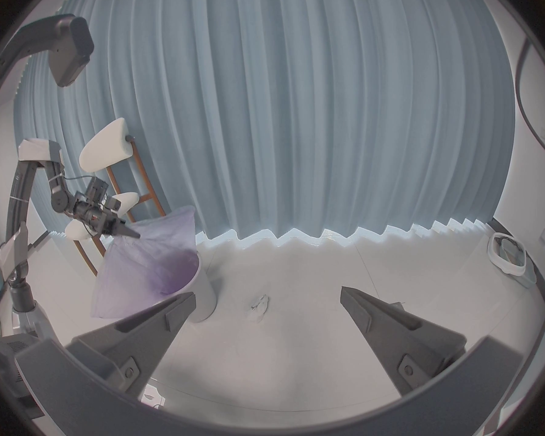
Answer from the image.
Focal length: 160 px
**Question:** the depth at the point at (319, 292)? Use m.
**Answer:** 0.610 m.

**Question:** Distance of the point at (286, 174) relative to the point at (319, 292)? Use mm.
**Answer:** 543 mm.

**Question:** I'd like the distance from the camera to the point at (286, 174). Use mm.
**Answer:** 725 mm.

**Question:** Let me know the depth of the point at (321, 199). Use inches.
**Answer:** 29.5 in.

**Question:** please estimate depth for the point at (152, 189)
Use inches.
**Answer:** 27.9 in.

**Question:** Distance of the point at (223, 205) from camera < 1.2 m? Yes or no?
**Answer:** Yes.

